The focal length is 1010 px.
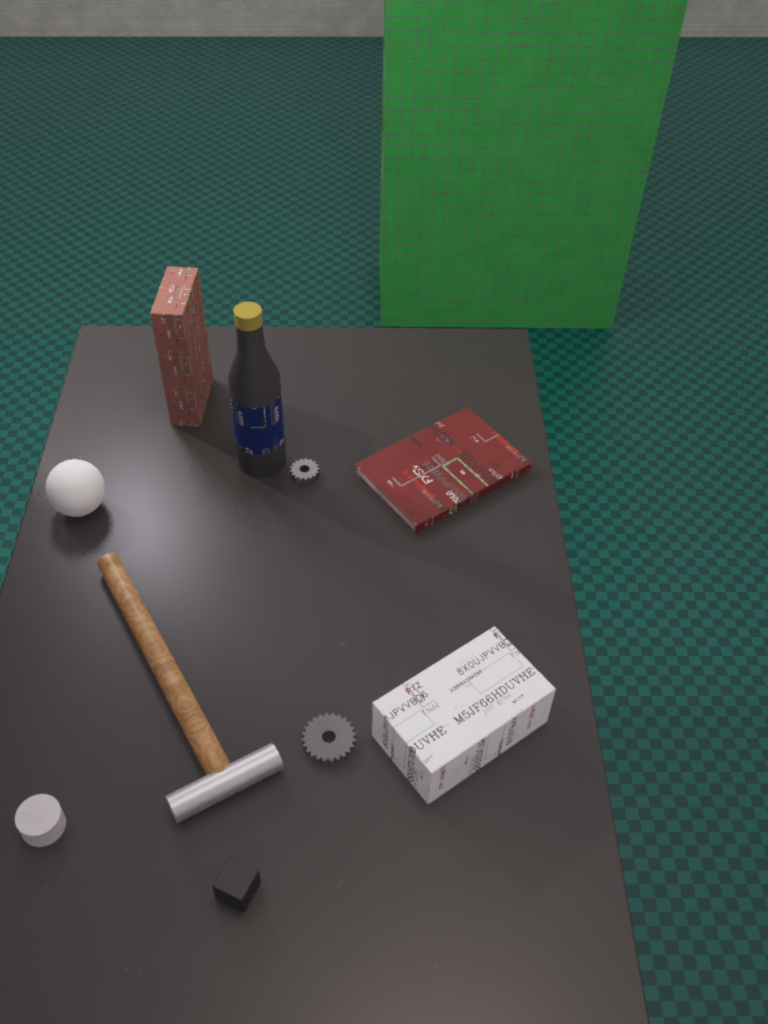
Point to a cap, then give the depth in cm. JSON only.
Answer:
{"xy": [40, 820], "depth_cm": 91.6}

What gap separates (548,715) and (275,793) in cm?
28.1

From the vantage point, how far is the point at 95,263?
8.939 ft

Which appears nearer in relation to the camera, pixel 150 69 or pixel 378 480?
pixel 378 480

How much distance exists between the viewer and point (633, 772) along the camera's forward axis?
5.719 feet

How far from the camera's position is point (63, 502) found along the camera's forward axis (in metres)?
1.152

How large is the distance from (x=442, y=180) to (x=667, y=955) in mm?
1622

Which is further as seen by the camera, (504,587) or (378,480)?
(378,480)

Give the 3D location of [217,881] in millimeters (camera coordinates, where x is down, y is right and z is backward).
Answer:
(321, -145, -876)

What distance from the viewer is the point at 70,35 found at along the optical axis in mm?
3673

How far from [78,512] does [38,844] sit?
39.2 centimetres

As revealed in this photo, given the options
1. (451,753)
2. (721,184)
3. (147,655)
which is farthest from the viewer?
(721,184)

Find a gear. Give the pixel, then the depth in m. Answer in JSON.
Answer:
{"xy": [328, 749], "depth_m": 0.985}

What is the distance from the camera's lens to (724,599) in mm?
2000

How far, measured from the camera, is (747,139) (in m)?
3.260

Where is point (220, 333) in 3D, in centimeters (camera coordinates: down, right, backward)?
(-25.4, -23.3, -143.3)

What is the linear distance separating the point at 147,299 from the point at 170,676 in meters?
1.801

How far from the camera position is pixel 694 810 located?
1698mm

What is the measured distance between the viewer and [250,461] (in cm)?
122.5
